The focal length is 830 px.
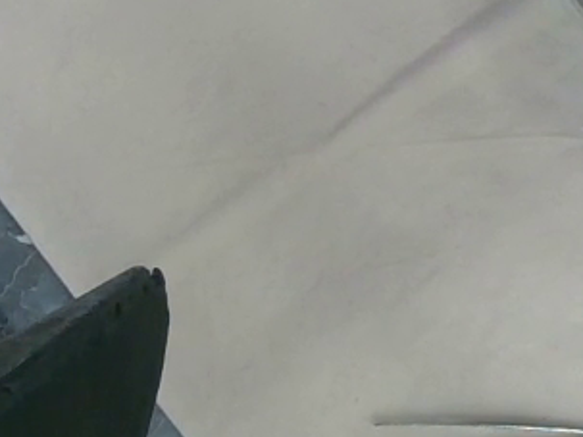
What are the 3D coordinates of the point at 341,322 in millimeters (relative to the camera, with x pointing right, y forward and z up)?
(24, 388, -48)

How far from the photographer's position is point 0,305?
0.39m

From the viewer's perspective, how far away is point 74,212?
39.5 centimetres

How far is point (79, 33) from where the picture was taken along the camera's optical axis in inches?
15.97

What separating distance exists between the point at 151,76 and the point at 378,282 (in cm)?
14.4

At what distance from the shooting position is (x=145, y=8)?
408 millimetres

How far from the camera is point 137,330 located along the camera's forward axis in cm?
13.7

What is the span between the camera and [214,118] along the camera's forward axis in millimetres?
400

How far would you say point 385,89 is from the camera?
40.2cm

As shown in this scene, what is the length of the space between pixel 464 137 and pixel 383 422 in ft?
0.46

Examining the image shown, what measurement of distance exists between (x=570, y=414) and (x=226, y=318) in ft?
0.55

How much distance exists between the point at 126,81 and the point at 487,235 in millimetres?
186

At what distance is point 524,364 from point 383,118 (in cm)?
13.5

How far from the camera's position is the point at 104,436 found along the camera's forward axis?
123 mm

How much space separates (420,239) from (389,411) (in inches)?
3.16

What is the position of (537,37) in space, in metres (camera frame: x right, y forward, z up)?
(0.125, 0.407, 0.092)

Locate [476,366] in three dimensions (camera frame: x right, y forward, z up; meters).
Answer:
(0.087, 0.385, -0.069)

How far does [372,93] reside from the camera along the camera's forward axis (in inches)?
15.84
